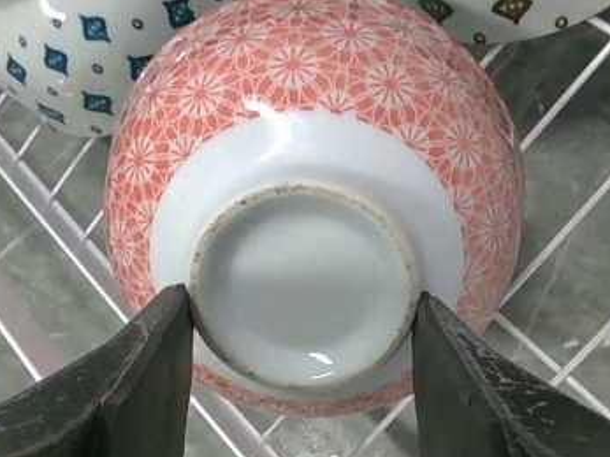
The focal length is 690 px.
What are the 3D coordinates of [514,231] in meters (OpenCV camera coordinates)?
(0.049, 0.001, 0.162)

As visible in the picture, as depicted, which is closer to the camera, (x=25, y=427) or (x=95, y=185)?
(x=25, y=427)

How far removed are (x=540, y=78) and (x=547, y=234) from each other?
0.056 metres

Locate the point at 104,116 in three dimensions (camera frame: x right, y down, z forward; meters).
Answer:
(-0.074, -0.041, 0.254)

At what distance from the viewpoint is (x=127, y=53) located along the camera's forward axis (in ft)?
0.766

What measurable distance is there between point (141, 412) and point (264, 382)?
1.67 inches

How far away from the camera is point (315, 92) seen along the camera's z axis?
0.140 meters

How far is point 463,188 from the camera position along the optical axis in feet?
0.478

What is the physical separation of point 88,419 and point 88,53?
175mm

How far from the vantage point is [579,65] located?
9.41 inches

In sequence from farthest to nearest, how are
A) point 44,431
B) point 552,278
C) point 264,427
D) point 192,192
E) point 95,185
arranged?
point 95,185 → point 264,427 → point 552,278 → point 192,192 → point 44,431

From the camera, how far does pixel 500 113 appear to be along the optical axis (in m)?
0.161

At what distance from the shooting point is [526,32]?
0.196 meters

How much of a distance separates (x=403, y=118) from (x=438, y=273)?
0.107 ft

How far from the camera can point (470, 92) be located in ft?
0.500

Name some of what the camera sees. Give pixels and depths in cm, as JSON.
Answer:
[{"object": "pink bowl", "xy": [317, 136], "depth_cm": 13.7}]

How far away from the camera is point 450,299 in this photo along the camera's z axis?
0.146m
